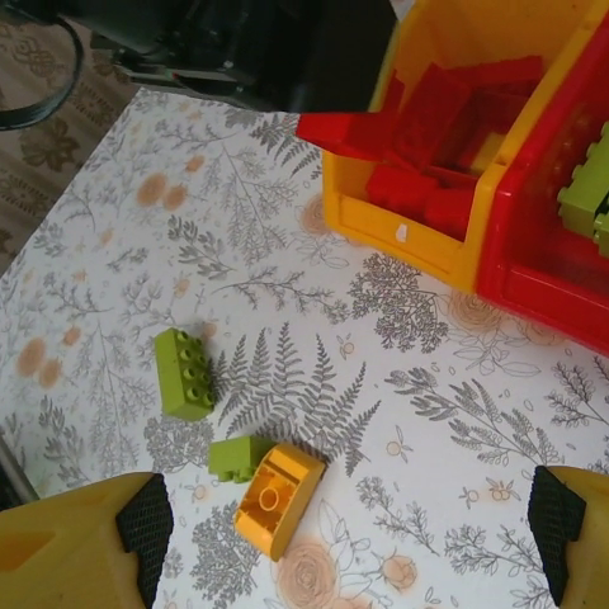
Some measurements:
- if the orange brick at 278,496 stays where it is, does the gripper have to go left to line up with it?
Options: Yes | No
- Yes
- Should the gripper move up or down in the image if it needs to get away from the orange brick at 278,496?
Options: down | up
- up
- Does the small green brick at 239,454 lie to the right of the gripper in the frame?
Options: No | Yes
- No
